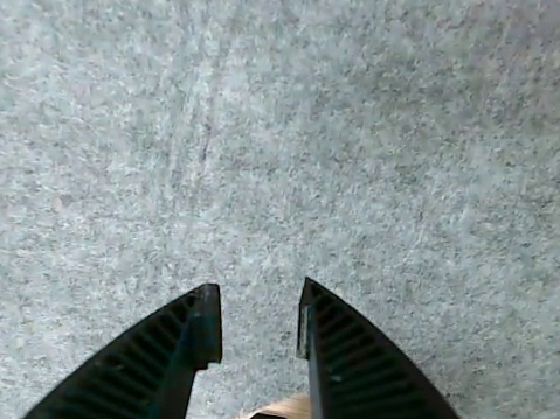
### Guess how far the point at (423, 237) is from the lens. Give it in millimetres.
About 196 millimetres.

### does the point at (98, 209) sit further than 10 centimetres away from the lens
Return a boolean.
True

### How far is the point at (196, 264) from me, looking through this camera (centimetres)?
About 19.4 centimetres.

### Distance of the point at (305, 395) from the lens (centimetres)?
About 21.8 centimetres.

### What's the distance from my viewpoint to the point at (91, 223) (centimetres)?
About 18.4 centimetres.

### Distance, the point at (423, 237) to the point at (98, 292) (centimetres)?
About 12.2 centimetres.

